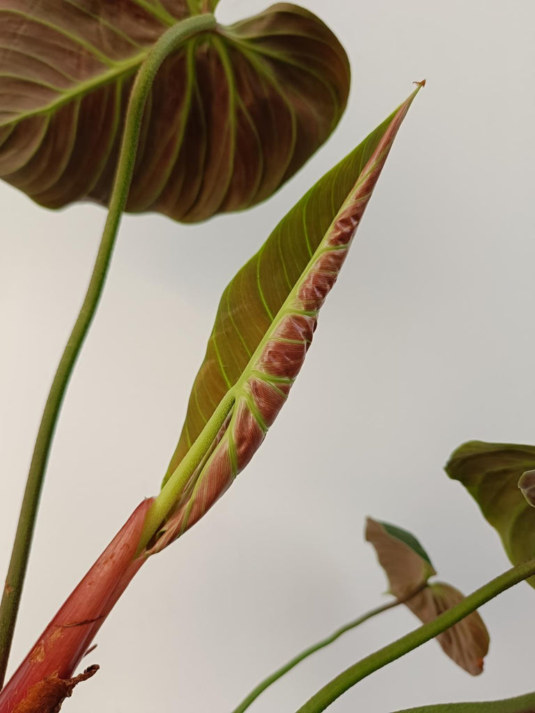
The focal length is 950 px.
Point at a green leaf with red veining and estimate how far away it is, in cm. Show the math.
Pixel: (274, 322)
Edge pixels: (152, 551), (416, 90)
Size in the image = √((416 − 152)² + (551 − 90)²) = 531 px
Actual size ≈ 17.0 cm
Distance from the camera = focal length × actual size ÷ size in the image = 950 × 17.0 ÷ 531 = 30.4 cm
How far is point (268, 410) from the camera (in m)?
0.282
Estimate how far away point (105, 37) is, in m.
0.377
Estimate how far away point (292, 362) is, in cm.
28.1
